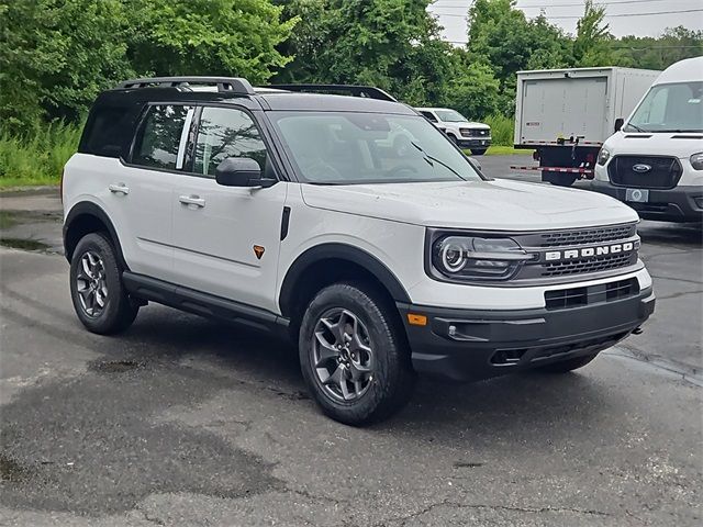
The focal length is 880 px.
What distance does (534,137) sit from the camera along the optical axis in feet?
64.5

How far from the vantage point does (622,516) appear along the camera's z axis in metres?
3.83

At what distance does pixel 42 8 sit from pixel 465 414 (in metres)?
17.1

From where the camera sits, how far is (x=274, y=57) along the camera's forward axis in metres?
27.0

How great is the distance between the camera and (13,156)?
19234 mm

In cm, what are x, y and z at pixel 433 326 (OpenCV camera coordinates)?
(41, 31, 436)

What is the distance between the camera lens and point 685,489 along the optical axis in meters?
4.13

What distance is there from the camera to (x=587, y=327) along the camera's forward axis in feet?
14.9

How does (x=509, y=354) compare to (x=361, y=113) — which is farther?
(x=361, y=113)

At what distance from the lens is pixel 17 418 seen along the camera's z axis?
4.89 m

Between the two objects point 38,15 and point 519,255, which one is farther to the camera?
point 38,15

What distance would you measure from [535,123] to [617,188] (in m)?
7.88

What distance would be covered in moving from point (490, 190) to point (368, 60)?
30.9m

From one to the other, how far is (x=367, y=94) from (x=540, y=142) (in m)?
13.2

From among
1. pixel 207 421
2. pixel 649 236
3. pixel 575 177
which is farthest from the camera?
pixel 575 177

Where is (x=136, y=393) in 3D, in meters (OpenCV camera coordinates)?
(-1.31, 0.79, 5.36)

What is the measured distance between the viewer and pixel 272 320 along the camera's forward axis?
5270 millimetres

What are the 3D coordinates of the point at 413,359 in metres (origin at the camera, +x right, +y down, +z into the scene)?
(0.32, 0.49, 4.48)

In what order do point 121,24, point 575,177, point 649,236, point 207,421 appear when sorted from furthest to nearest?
point 121,24 > point 575,177 > point 649,236 > point 207,421

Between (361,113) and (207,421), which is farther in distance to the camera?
(361,113)

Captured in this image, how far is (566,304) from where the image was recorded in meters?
4.51

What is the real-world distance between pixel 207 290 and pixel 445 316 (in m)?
1.99

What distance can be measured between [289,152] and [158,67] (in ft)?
72.4
